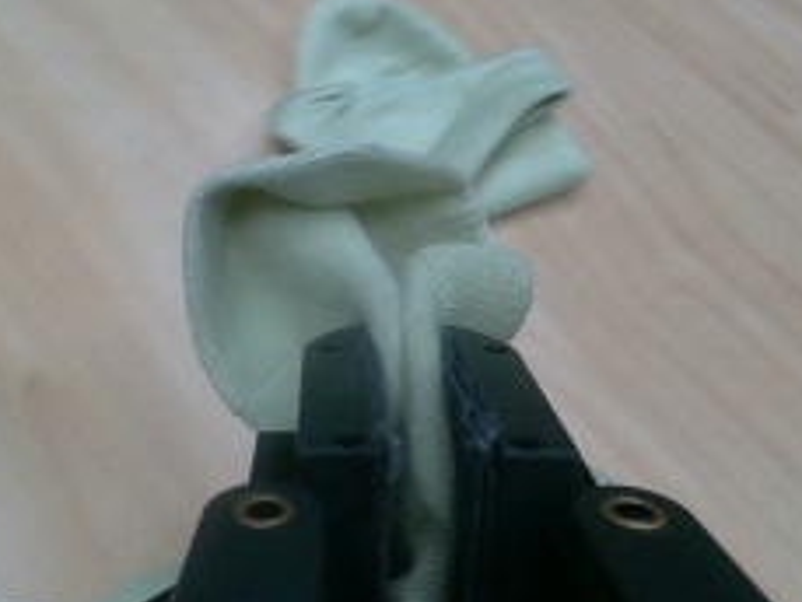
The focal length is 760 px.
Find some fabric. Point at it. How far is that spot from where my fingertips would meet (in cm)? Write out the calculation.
Where the fingertips would meet: at (388, 404), depth ≈ 11.2 cm
Fabric: at (397, 89), depth ≈ 23.5 cm
Forward = object depth - fingertip depth = 23.5 - 11.2 = 12.3 cm
Right of the fingertips ≈ 1.3 cm
Down from the fingertips ≈ -9.0 cm
Distance = √(forward² + right² + down²) = √(12.3² + 1.3² + (-9.0)²) = 15.3 cm
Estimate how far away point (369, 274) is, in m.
0.10
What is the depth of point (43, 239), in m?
0.21
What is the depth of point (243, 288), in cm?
10.7
